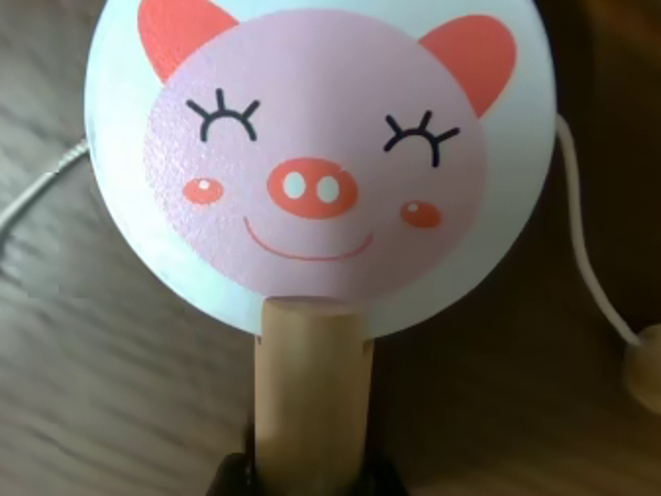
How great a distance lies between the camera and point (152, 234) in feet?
0.24

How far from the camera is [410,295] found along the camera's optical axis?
0.07m

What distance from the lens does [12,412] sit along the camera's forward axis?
0.307 feet

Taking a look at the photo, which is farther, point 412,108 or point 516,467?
point 516,467

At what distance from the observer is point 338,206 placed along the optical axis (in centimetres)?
6.9

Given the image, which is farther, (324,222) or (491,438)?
(491,438)

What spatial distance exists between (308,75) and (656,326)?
5.8 cm

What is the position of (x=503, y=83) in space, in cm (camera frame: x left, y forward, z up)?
(-1.7, 6.5, 1.6)

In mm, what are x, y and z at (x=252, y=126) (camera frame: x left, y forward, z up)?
(8, 66, 12)

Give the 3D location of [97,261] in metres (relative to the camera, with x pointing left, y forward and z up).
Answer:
(0.032, 0.085, -0.002)

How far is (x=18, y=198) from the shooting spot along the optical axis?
0.08 m

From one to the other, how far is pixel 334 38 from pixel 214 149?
17mm

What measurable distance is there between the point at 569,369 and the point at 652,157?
30 mm

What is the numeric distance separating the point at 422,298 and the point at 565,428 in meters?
0.04

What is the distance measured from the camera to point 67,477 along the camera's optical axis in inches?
3.84

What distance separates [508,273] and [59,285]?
0.06 m

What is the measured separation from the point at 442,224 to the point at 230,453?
0.05m

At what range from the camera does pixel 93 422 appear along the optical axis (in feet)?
0.31

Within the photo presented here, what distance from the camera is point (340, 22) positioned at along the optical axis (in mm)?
62

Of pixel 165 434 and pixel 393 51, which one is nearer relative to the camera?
pixel 393 51

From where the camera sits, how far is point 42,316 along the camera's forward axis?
8.8 centimetres
